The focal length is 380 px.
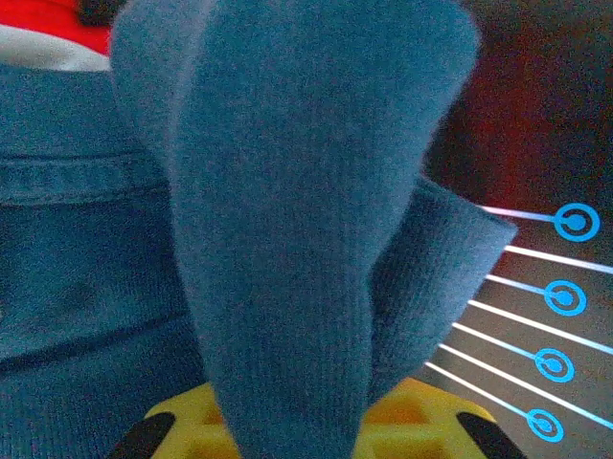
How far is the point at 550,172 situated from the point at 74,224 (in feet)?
0.612

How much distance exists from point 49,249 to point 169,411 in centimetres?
6.9

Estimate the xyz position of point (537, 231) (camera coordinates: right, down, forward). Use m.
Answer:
(0.108, -0.001, 0.175)

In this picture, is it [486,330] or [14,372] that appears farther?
[486,330]

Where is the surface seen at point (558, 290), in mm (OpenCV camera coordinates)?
(117, 27, 173)

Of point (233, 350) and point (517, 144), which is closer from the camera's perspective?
point (233, 350)

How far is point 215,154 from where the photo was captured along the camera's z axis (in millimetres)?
58

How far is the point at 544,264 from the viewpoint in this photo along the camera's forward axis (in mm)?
176

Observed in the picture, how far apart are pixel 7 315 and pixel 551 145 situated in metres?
0.208

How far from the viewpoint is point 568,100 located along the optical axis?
0.155m

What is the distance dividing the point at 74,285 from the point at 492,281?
0.190 metres

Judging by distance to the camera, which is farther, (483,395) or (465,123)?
(483,395)

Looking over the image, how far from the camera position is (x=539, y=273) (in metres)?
0.178

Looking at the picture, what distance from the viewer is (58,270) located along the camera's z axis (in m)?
0.106

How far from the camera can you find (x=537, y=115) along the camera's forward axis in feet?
0.543

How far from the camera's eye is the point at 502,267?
0.193 m

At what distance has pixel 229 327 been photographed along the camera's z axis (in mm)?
60

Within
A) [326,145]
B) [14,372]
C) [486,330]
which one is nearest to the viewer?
[326,145]

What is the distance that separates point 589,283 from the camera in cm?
16.2

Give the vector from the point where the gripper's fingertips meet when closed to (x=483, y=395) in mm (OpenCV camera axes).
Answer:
(101, 60, 124)

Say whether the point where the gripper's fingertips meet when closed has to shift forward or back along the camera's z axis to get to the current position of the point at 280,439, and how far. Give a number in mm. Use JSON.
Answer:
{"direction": "back", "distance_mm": 38}

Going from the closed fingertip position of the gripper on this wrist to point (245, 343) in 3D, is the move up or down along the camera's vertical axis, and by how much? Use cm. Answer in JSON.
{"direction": "up", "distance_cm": 1.7}

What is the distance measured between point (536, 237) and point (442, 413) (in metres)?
0.146

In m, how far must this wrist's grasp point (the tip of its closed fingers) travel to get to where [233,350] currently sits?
0.039

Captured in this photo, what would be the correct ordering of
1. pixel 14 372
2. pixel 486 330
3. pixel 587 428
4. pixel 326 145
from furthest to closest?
pixel 486 330 > pixel 587 428 > pixel 14 372 > pixel 326 145

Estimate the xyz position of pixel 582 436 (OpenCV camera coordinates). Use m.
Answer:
(0.131, 0.097, 0.177)

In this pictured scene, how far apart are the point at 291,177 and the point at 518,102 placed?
0.528ft
